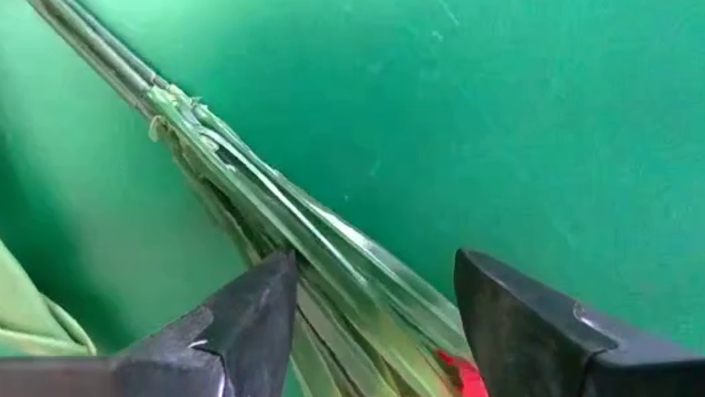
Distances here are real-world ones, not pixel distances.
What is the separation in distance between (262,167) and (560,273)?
100mm

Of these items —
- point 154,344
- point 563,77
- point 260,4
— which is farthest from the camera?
point 563,77

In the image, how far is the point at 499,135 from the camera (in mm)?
117

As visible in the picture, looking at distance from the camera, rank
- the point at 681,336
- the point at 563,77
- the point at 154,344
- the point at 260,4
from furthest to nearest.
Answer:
1. the point at 681,336
2. the point at 563,77
3. the point at 260,4
4. the point at 154,344

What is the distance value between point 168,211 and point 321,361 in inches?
2.34

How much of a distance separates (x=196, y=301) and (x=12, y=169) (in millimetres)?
57

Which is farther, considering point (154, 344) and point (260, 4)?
point (260, 4)

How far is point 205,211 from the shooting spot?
0.112 m

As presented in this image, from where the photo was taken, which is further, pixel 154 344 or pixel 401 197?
pixel 401 197

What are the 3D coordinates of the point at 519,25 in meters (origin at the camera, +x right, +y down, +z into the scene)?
(0.041, -0.043, 0.108)

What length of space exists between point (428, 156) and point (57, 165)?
0.310 ft

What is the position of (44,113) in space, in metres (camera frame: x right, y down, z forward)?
(-0.073, -0.020, 0.098)

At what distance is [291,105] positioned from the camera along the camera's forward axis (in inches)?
4.09

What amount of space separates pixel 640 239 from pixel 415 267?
0.075m

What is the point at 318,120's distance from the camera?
0.106m

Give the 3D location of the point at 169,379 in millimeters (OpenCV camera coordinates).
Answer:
(-18, 18, 42)

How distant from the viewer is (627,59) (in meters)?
0.118

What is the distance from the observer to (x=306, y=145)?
4.25 inches

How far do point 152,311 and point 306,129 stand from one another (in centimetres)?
7.0

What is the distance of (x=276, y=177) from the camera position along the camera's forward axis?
108 millimetres

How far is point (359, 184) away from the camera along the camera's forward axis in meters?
0.114

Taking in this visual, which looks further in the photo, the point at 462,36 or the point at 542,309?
the point at 462,36

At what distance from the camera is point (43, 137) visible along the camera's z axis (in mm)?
100
